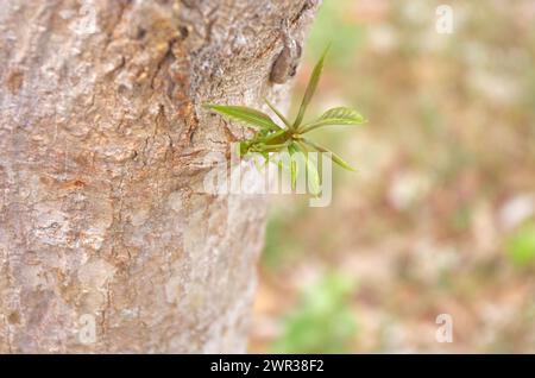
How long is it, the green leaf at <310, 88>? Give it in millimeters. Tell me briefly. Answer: Around 55mm long.
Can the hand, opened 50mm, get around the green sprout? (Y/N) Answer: N
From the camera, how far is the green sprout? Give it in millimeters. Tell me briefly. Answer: 566mm.
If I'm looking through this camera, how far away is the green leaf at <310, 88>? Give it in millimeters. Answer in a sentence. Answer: I'd say 579mm.
